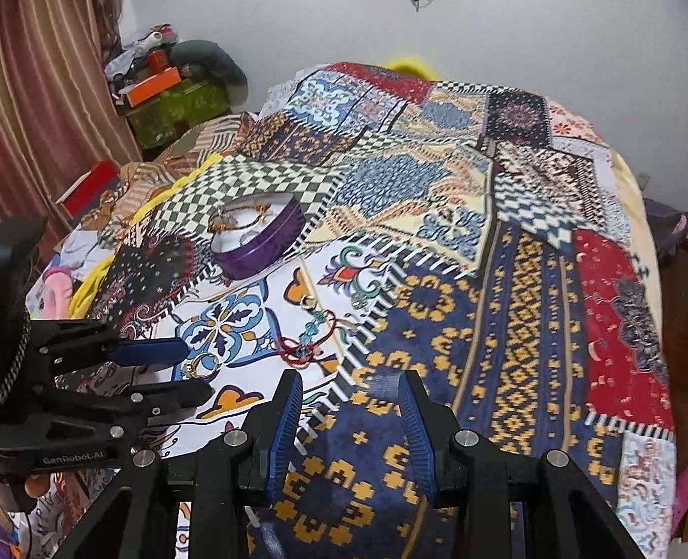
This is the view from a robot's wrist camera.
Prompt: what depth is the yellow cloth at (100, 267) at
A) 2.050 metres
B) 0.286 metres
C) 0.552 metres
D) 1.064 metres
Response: C)

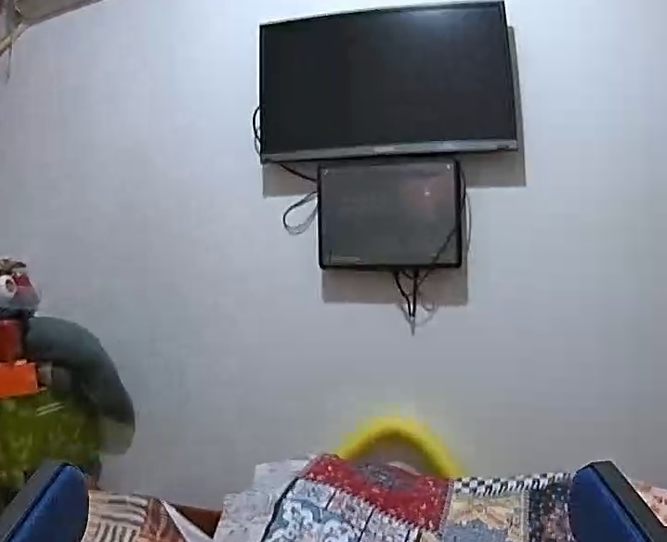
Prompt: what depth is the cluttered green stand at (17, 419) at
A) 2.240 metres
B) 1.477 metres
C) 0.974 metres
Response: B)

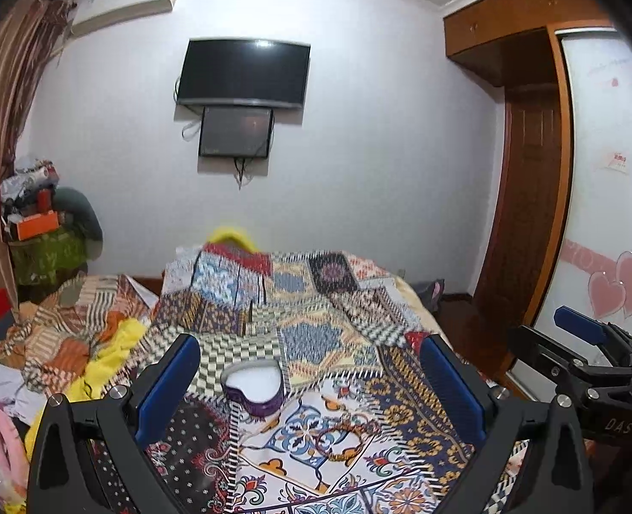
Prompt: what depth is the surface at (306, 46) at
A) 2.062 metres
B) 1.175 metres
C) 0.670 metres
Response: B)

